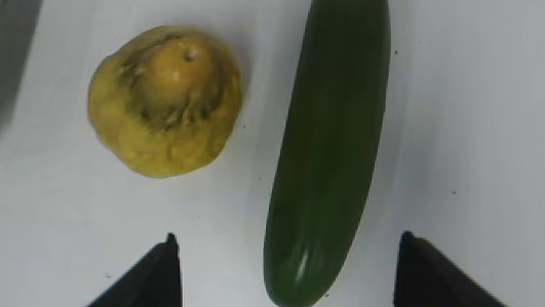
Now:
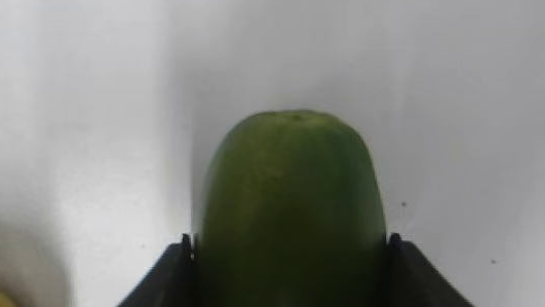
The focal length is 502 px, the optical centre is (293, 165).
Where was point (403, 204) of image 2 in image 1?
[421, 42]
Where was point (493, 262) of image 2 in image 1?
[466, 75]
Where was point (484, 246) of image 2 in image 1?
[461, 66]
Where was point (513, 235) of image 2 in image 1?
[475, 60]
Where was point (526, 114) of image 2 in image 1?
out of view
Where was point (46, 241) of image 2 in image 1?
[244, 54]
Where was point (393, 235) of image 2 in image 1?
on the gripper
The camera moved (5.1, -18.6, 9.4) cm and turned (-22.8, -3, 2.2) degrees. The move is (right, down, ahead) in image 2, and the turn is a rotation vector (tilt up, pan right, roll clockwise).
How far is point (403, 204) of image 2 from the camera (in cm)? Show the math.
Same point in image 1: (421, 42)
Lens distortion: small
With the camera's turn undone = (421, 42) rotated by (22.8, 3, -2.2) degrees = (470, -219)
Shift in y = -219 - 204 = -423 px
Pixels from centre = -219 - 165 = -384 px
Depth = (focal length · move down - pixels from centre · move ahead) / shift = (502 · (-18.6) - (-384) · 9.4) / (-423) = (-9337.2 - (-3609.6)) / (-423) = -5727.6 / (-423) = 13.5 cm
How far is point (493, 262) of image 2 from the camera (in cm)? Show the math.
Same point in image 1: (466, 75)
Lens distortion: small
With the camera's turn undone = (466, 75) rotated by (22.8, 3, -2.2) degrees = (522, -175)
Shift in y = -175 - 262 = -437 px
Pixels from centre = -175 - 165 = -340 px
Depth = (focal length · move down - pixels from centre · move ahead) / shift = (502 · (-18.6) - (-340) · 9.4) / (-437) = (-9337.2 - (-3196)) / (-437) = -6141.2 / (-437) = 14.1 cm
